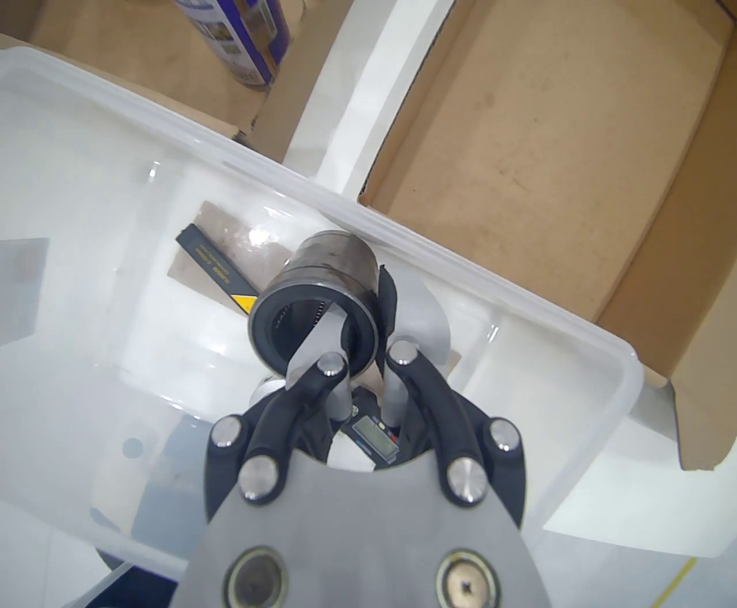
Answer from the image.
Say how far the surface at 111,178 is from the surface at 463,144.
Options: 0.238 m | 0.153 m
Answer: 0.238 m
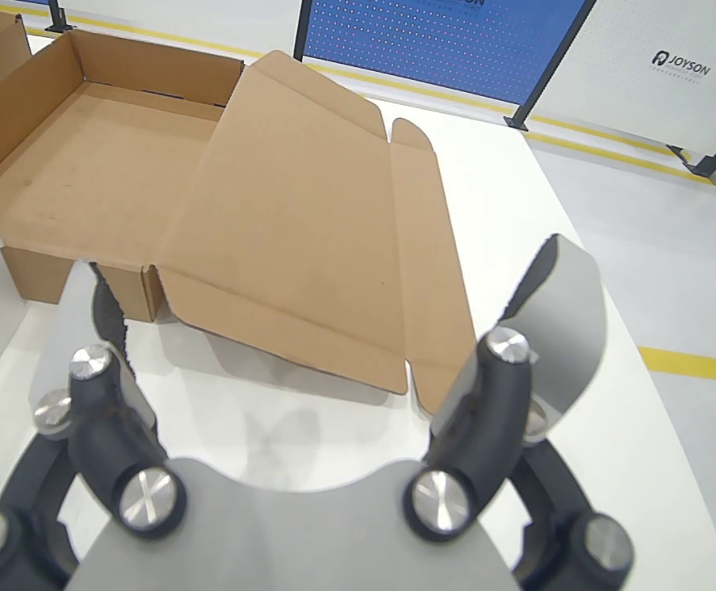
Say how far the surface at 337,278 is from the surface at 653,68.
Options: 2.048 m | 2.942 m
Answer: 2.942 m
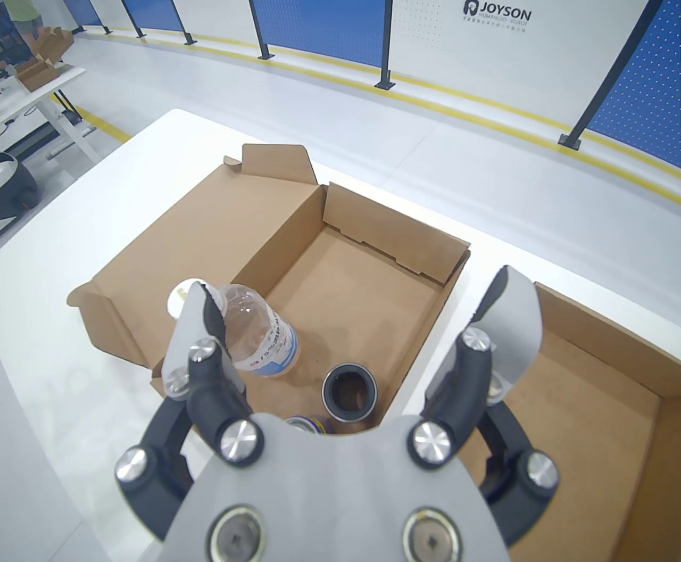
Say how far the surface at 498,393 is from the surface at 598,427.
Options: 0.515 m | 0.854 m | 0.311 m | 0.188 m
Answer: 0.311 m
